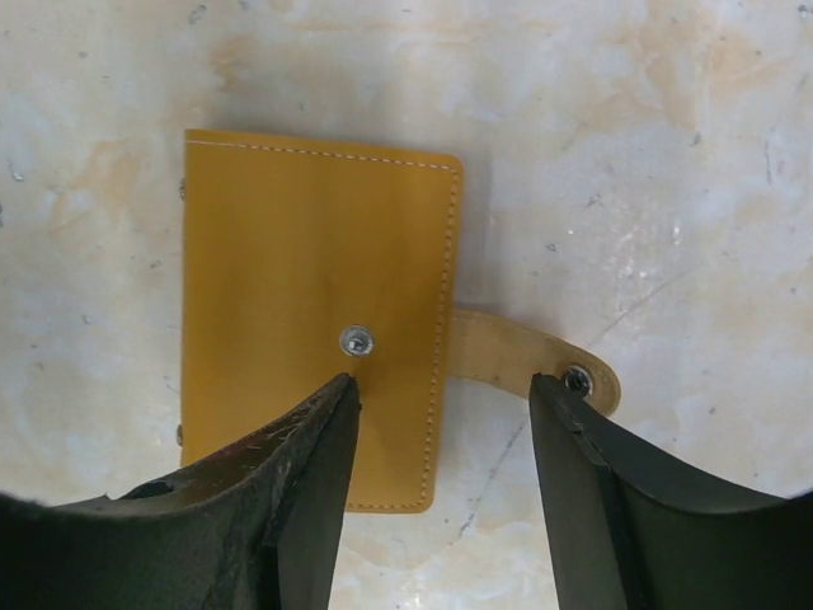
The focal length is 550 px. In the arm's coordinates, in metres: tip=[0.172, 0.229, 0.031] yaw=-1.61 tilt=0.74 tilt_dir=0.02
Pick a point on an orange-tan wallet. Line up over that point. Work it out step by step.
Orange-tan wallet: at (324, 219)
Going straight down, the gripper lands at: (449, 375)
Gap right in the image ≈ -0.033 m
Gap up in the image ≈ 0.045 m
Image right, in the arm's axes = (cos(yaw), sin(yaw)) = (cos(-1.61), sin(-1.61)) = (-0.039, -0.999)
Image up, in the arm's axes = (-sin(yaw), cos(yaw)) = (0.999, -0.039)
Move = gap right × image right + gap up × image up = -0.033 × (-0.039, -0.999) + 0.045 × (0.999, -0.039) = (0.046, 0.031) m
Goal = tip + move = (0.172, 0.229) + (0.046, 0.031) = (0.218, 0.260) m
Distance to move = √(0.046² + 0.031²) = 0.055 m
Lined up already (within 0.02 m)? 0.055 ≥ 0.02, so no
